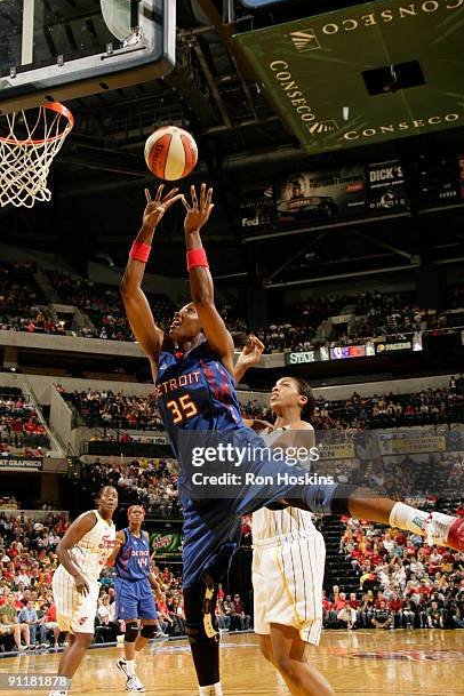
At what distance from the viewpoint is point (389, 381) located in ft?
96.5

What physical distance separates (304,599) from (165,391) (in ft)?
4.51

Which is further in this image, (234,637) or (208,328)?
(234,637)

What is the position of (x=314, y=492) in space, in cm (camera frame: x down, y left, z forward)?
(65, -38, 348)

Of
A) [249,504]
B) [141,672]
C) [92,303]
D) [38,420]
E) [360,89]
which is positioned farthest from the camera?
[92,303]

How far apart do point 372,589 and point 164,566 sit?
5709 mm

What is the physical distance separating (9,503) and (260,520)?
19.3 m

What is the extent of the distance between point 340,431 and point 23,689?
61.1 feet

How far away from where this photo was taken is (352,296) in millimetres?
32123

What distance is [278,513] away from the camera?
14.7 feet

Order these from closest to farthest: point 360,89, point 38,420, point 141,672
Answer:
point 141,672 → point 360,89 → point 38,420

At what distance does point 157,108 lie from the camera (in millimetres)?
25510

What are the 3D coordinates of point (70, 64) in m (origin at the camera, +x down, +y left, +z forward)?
(-2.09, 1.19, 5.65)

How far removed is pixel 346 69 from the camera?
14605 mm

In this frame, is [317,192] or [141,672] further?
[317,192]

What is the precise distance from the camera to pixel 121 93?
79.4 ft

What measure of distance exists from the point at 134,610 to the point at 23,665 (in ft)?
9.55

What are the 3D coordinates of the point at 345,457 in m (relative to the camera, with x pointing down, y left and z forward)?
(3.12, -3.23, 21.81)

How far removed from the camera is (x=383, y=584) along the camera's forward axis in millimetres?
17301

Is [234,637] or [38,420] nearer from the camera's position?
[234,637]

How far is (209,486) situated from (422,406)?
2422 cm

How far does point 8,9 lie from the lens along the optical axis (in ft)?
20.2

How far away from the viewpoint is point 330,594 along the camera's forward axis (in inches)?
736
